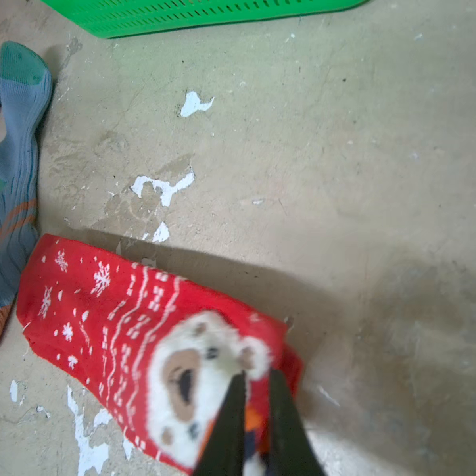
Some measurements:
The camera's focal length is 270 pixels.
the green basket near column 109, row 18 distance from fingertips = 301 millimeters
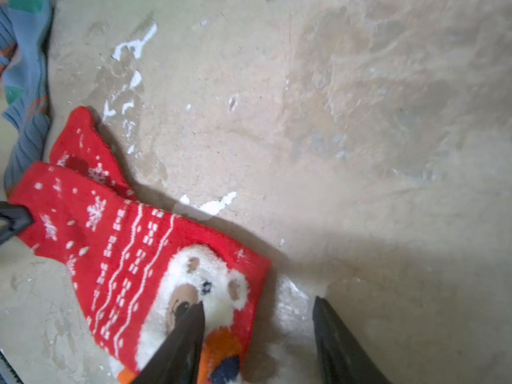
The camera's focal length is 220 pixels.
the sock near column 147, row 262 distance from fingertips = 76 millimeters
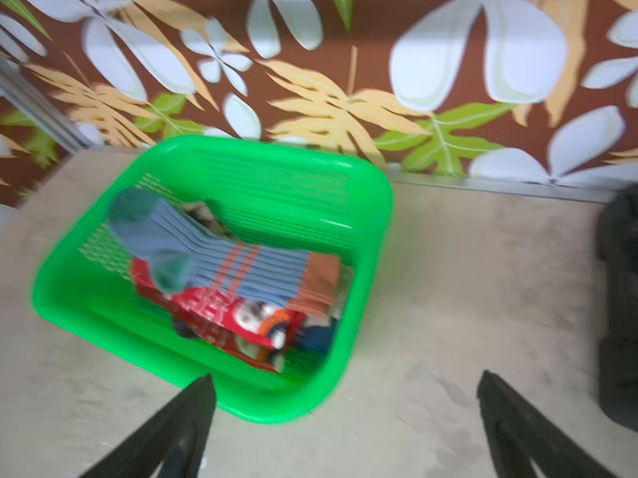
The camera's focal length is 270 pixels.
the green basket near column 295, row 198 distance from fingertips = 327 millimeters
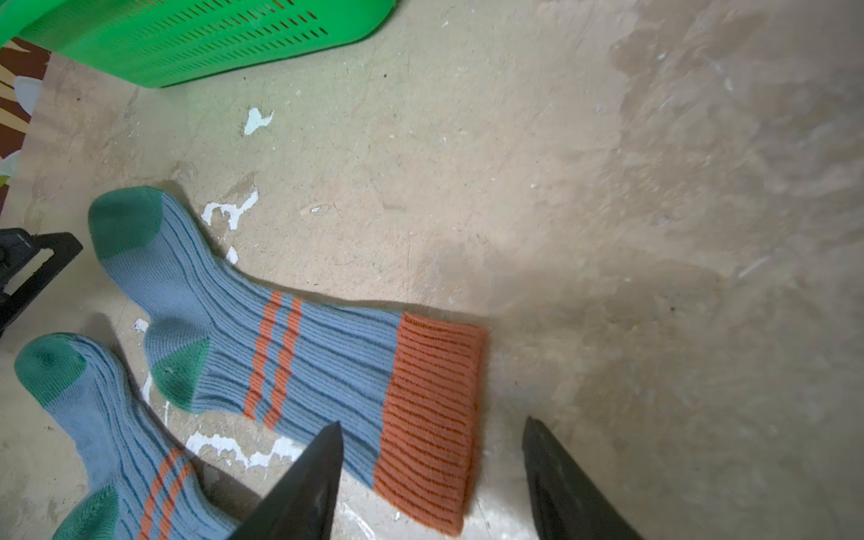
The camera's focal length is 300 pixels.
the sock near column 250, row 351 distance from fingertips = 136 millimeters
